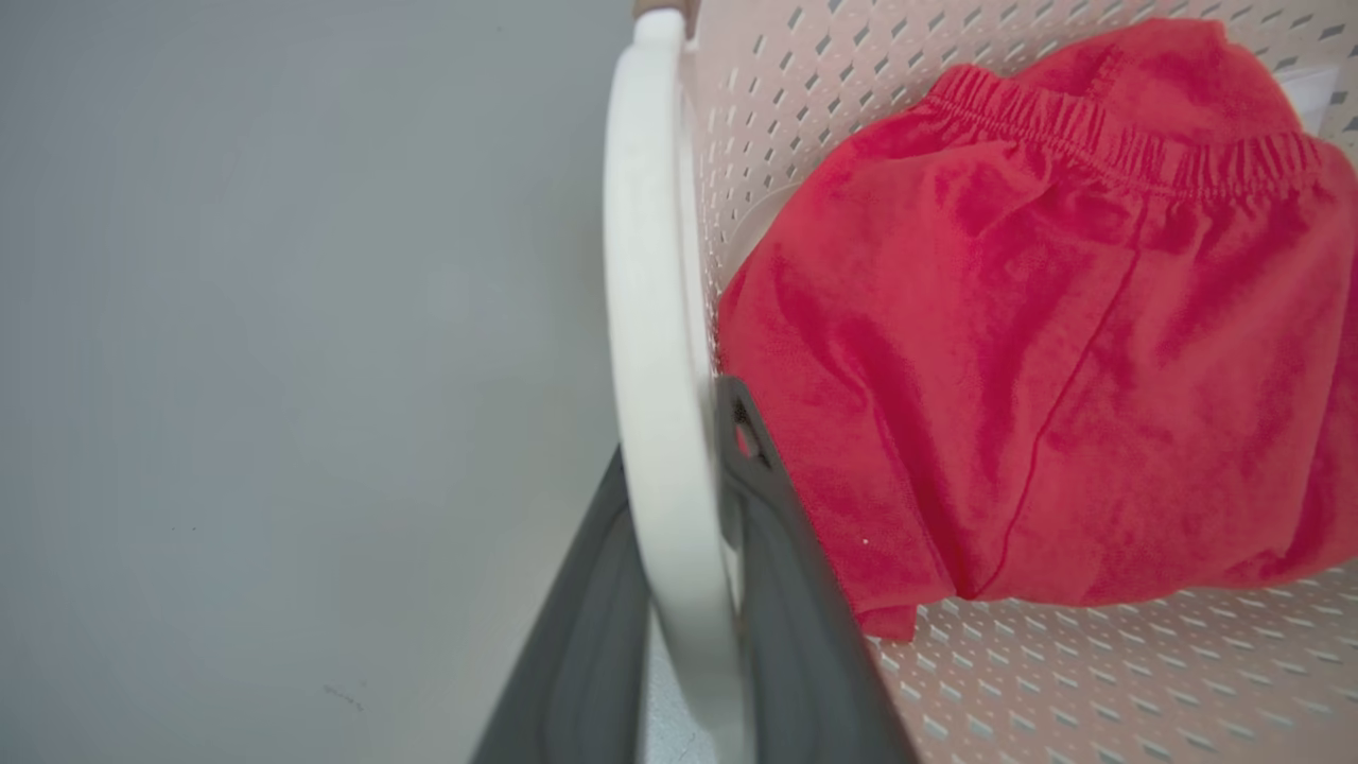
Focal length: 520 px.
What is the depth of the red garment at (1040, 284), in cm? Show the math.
Physical size ≈ 18.3 cm
Edge pixels: (1008, 77), (1090, 606)
Apparent size = √((1090 - 1008)² + (606 - 77)²) = 535 px
Distance from the camera = focal length · physical size / apparent size = 520 · 18.3 / 535 = 17.8 cm
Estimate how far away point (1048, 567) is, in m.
0.172
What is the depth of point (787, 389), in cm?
18.7
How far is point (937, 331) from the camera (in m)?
0.179
